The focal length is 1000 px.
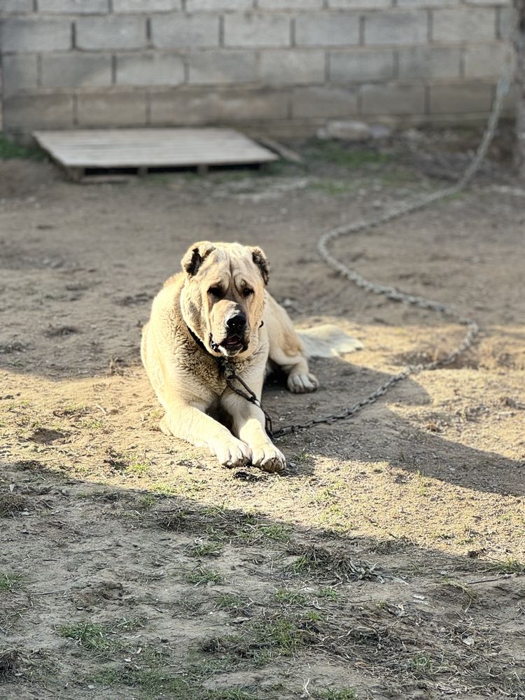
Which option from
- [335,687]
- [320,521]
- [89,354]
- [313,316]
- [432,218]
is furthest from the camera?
[432,218]

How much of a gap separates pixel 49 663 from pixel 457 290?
220 inches

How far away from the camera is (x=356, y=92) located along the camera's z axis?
12734 millimetres

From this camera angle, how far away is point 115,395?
567 centimetres

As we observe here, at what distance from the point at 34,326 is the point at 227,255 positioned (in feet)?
7.24

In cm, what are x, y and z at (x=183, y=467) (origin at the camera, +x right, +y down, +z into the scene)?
(-38, 56, 477)

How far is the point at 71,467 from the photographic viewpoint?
184 inches

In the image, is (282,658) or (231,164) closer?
(282,658)

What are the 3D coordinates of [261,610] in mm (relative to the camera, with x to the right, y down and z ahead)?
(-4, 937, 3611)

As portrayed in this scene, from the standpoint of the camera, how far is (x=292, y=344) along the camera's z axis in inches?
243

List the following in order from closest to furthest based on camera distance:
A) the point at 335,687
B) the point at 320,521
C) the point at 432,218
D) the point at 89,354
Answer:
the point at 335,687, the point at 320,521, the point at 89,354, the point at 432,218

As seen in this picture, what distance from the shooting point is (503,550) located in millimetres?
4219

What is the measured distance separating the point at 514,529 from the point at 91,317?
11.7 ft

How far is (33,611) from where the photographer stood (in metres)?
3.51

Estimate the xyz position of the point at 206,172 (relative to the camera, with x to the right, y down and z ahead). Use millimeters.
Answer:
(-629, -1982, 11219)

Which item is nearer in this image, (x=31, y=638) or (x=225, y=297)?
(x=31, y=638)

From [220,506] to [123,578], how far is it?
0.71 metres

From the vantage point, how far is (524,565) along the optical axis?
4.09 meters

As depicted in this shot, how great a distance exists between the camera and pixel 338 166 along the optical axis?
467 inches

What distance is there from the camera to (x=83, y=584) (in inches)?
146

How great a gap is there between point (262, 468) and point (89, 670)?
1.68m

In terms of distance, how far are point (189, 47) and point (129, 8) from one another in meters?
0.83

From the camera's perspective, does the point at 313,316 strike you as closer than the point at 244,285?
No
